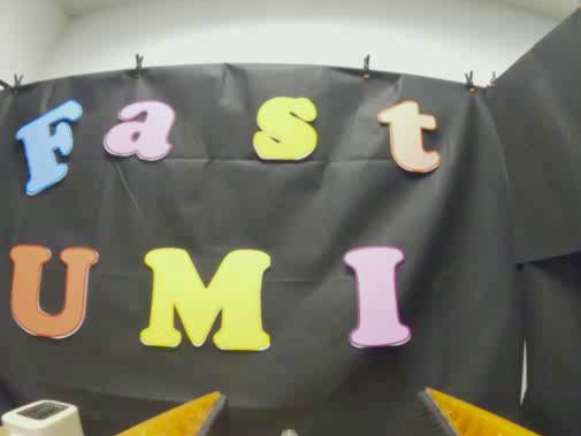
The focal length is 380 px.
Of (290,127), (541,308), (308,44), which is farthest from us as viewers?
(308,44)

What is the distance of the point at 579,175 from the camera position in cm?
72.3

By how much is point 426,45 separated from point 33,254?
7.368 feet

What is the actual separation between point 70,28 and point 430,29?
234.3 cm

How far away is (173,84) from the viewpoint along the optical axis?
1.22 m

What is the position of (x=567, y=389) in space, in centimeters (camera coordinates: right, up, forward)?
(69.5, -47.0, 63.8)

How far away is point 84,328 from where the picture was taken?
89.0 cm

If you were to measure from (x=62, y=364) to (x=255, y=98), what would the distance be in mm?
1159

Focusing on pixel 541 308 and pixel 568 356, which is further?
pixel 541 308

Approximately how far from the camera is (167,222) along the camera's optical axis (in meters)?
1.07

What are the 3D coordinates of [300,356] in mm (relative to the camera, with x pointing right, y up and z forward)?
(24, -414, 920)

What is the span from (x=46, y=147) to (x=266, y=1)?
1.57 metres

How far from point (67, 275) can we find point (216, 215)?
494mm

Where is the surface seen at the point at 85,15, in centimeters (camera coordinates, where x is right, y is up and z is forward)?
(-144.6, 165.1, 192.3)

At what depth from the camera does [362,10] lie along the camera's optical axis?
1972mm

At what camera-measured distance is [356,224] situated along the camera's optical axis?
3.521 ft

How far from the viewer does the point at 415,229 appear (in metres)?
1.04

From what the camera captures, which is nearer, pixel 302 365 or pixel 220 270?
pixel 302 365

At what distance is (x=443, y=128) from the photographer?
46.89 inches

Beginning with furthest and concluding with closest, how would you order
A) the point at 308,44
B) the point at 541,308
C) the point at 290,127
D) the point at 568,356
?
the point at 308,44, the point at 290,127, the point at 541,308, the point at 568,356

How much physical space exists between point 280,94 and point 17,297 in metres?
1.14

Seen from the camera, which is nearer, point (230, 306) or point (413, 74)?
point (230, 306)

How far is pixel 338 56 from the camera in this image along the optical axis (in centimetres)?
137.9
